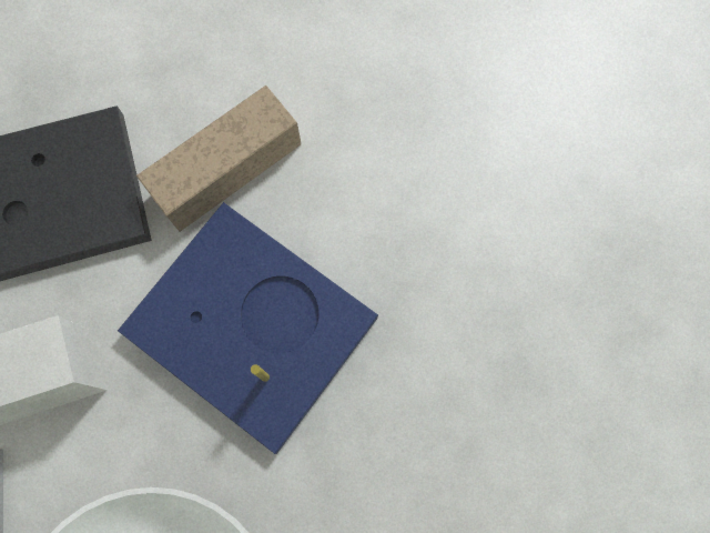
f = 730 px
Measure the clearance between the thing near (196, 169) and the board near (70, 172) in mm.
6
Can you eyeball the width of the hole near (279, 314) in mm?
48
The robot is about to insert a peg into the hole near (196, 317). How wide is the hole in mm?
7
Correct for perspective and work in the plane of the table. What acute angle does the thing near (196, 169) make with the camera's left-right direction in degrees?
38
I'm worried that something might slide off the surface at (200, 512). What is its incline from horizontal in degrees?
55
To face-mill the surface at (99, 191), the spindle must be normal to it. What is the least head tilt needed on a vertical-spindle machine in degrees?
0
